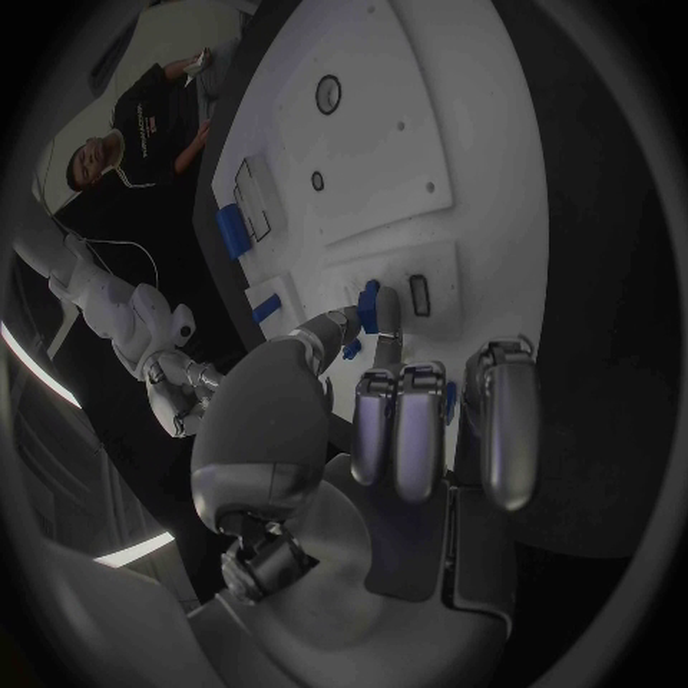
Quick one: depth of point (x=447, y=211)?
About 0.090 metres from the camera.

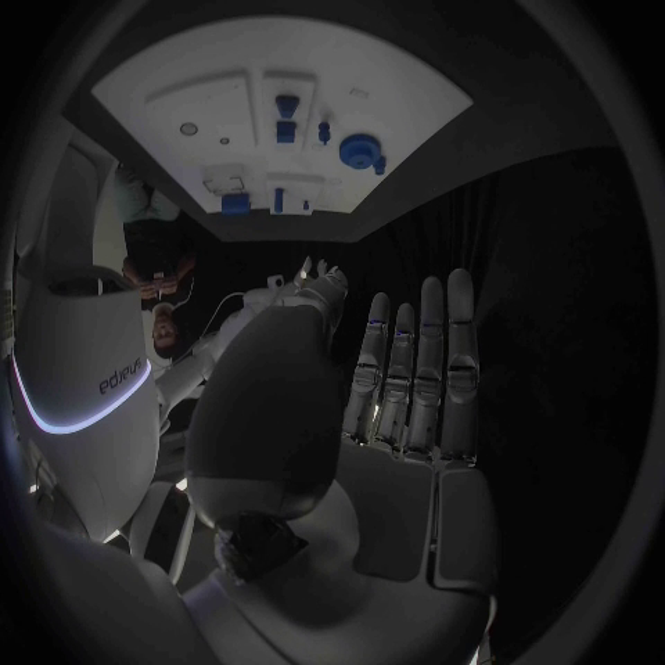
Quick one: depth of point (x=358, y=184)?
About 0.333 metres from the camera.

